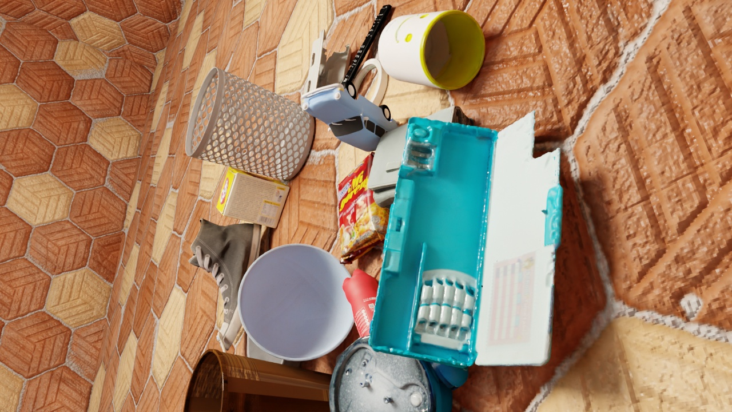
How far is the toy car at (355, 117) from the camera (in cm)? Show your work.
Edges: (304, 95), (384, 133)
Physical size ≈ 11.0 cm
Size in the image = √((384 − 304)² + (133 − 95)²) = 89 px
Focal length ≈ 520 px
Depth = focal length × physical size ÷ size in the image = 520 × 11.0 ÷ 89 = 64.3 cm
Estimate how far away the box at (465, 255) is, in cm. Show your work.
Edges: (465, 124), (465, 367)
Physical size ≈ 21.6 cm
Size in the image = 367 − 124 = 243 px
Depth = focal length × physical size ÷ size in the image = 520 × 21.6 ÷ 243 = 46.2 cm
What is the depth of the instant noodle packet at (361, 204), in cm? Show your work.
Edges: (373, 153), (344, 263)
Physical size ≈ 15.0 cm
Size in the image = √((373 − 344)² + (263 − 153)²) = 114 px
Depth = focal length × physical size ÷ size in the image = 520 × 15.0 ÷ 114 = 68.4 cm
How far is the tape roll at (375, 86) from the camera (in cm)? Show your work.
Edges: (376, 58), (355, 90)
Physical size ≈ 5.7 cm
Size in the image = √((376 − 355)² + (90 − 58)²) = 38 px
Depth = focal length × physical size ÷ size in the image = 520 × 5.7 ÷ 38 = 78.0 cm
